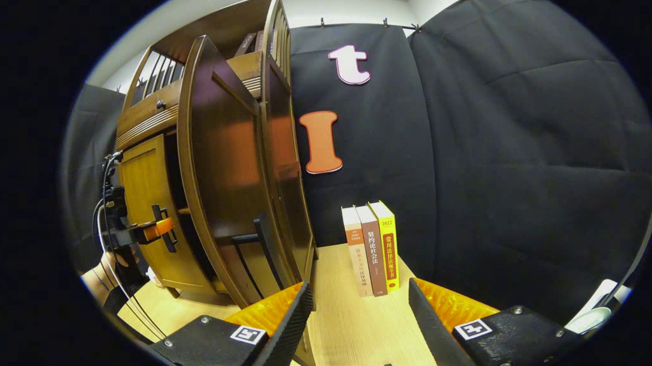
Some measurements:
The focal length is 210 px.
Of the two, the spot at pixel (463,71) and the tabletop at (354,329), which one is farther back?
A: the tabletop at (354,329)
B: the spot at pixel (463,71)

B

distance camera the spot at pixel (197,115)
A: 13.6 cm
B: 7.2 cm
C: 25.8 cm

A

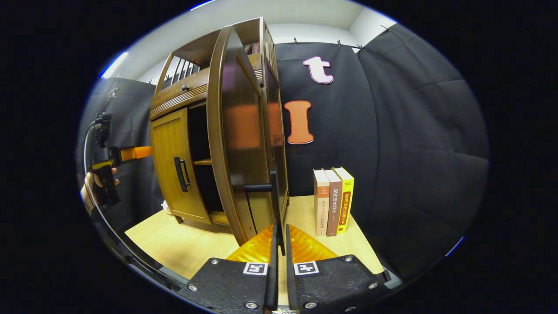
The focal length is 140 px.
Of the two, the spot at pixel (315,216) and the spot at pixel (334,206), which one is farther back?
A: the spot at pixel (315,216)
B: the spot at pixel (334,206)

A

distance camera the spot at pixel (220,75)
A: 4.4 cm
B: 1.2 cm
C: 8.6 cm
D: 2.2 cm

C

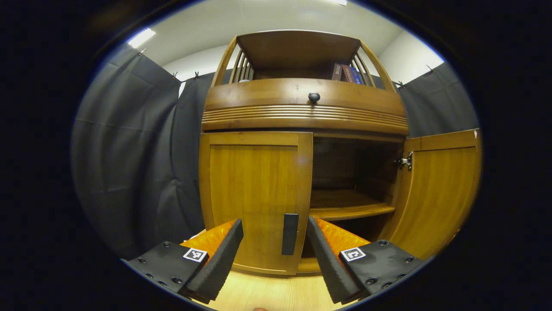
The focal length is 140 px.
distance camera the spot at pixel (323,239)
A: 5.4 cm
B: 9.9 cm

B

